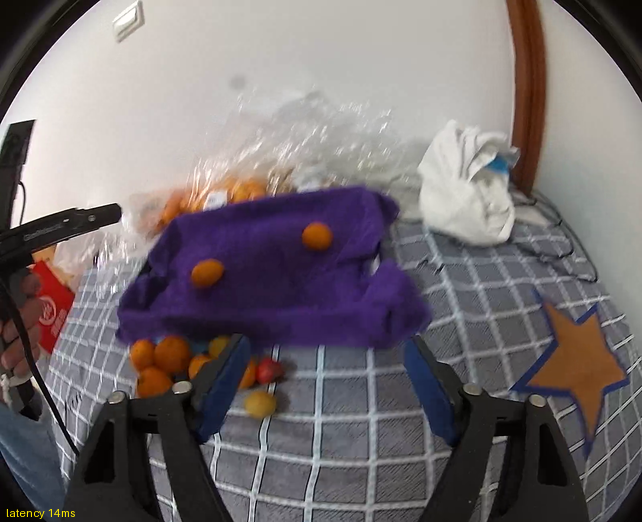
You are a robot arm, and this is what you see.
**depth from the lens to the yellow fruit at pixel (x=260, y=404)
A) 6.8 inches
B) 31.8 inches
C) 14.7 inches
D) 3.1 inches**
A

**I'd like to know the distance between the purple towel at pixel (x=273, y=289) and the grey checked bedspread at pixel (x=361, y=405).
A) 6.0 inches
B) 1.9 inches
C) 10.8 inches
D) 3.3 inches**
A

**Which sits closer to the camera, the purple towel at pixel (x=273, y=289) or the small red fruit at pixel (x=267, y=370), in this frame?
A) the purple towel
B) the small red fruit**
B

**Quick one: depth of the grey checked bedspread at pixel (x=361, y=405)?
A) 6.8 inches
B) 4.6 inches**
A

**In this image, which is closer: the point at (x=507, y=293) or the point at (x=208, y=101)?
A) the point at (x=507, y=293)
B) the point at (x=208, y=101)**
A

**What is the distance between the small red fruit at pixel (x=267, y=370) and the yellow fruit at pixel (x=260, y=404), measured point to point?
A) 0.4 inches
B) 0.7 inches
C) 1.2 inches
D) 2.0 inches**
C

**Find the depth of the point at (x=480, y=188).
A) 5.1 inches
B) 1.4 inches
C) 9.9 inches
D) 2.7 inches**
C

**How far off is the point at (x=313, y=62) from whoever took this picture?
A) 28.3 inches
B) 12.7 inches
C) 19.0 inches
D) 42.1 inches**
B

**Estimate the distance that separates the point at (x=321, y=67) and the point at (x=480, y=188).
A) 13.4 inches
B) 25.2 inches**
A

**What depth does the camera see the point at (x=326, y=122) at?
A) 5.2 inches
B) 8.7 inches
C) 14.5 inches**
C

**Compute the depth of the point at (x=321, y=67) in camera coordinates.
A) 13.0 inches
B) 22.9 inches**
A

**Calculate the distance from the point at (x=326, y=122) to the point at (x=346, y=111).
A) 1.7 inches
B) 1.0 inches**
A

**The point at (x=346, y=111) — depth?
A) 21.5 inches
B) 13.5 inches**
B

